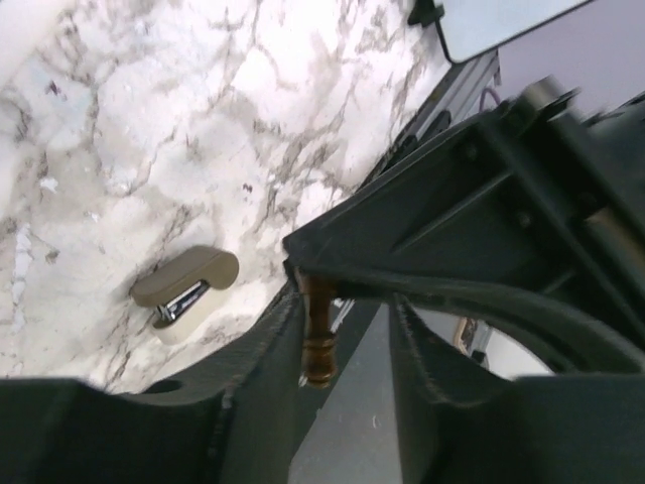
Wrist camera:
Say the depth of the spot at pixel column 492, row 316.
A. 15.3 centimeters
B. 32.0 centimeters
A
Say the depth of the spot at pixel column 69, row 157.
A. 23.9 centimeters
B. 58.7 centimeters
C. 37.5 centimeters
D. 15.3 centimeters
A
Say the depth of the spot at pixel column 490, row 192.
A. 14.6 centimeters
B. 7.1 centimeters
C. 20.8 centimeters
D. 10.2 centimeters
A
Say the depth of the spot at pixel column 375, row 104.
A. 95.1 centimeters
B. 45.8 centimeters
B
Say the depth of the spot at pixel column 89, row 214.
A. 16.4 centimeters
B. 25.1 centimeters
B
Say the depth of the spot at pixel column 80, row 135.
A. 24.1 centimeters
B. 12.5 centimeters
A
